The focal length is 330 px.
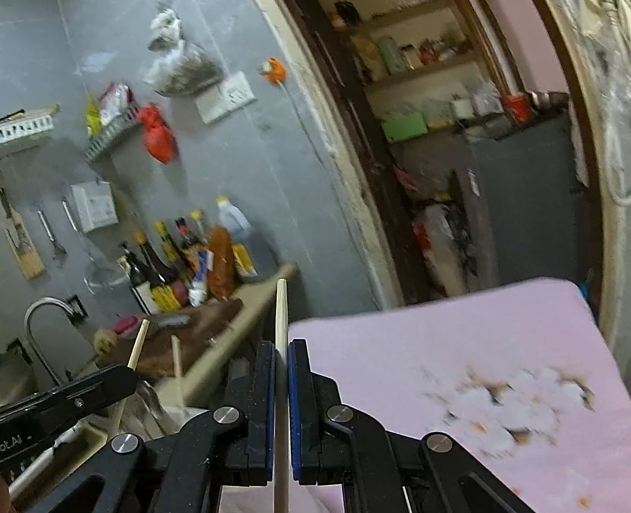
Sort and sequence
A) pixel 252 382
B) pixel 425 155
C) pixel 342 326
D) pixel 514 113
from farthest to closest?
pixel 425 155
pixel 514 113
pixel 342 326
pixel 252 382

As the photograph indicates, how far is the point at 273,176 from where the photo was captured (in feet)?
2.75

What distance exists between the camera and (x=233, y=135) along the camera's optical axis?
816mm

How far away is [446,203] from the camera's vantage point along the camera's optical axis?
175.0 centimetres

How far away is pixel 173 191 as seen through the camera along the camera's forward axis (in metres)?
0.95

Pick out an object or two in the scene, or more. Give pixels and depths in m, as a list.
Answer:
- white bowl [251,512]: 0.187 m
- sink tap [29,321]: 0.525 m

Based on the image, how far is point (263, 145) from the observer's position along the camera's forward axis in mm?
808

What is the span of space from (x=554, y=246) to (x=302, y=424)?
1.30 meters

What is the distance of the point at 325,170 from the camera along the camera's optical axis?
0.80 m

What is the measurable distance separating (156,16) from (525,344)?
46.05 inches

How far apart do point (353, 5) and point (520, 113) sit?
1.28 meters

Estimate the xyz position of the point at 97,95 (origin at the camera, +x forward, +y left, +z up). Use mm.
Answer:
(875, 760, 599)

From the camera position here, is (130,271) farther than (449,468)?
Yes

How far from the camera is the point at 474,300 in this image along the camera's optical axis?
1.474 ft

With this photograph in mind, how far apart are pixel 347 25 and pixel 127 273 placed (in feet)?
5.97

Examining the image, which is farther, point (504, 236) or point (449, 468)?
point (504, 236)

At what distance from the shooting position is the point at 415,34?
5.291ft

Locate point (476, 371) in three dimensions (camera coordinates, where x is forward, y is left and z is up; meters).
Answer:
(0.340, -0.196, -0.134)
